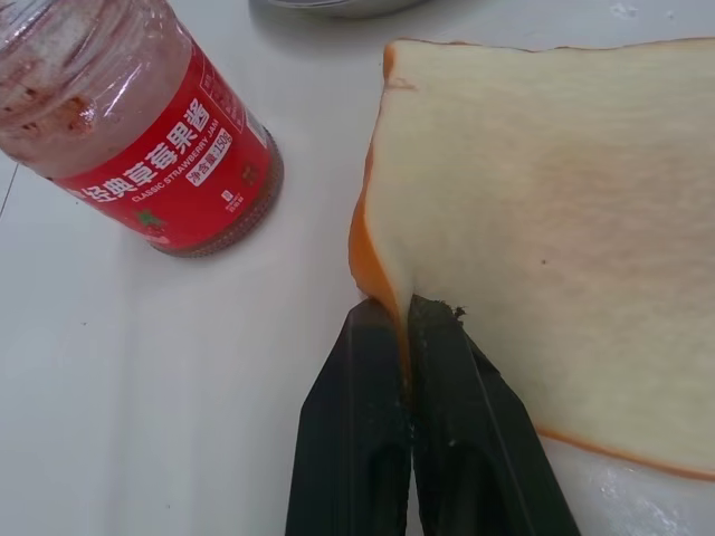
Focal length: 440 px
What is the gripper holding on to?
The black gripper jaws are pinching the edge of a slice of bread.

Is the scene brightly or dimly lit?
Fairly bright, with soft light.

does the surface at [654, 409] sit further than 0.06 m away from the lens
yes

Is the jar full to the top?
No, its upper part looks mostly empty.

